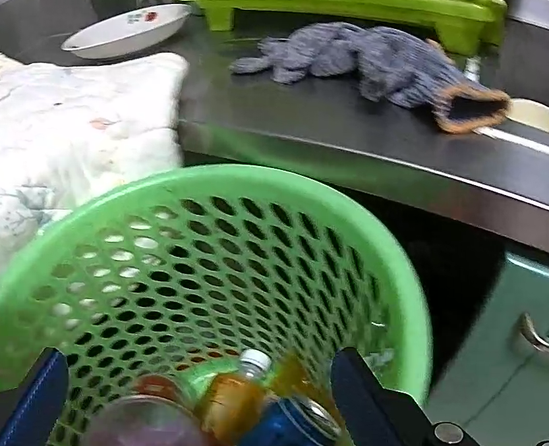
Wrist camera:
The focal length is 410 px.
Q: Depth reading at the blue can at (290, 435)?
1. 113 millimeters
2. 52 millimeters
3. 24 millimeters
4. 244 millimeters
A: 4
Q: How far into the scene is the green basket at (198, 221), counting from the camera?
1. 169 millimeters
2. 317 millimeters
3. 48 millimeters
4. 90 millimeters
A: 2
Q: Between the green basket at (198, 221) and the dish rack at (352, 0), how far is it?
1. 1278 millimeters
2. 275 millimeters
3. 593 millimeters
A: 2
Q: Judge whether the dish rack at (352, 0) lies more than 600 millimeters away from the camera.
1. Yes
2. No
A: 2
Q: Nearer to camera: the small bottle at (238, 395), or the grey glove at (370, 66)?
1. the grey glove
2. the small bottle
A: 1
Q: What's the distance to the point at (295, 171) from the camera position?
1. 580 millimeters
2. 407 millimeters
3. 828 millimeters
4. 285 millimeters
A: 4
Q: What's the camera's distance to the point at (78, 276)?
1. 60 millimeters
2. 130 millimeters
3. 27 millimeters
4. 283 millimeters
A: 4
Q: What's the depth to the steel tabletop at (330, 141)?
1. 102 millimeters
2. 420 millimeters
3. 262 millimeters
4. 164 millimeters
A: 3
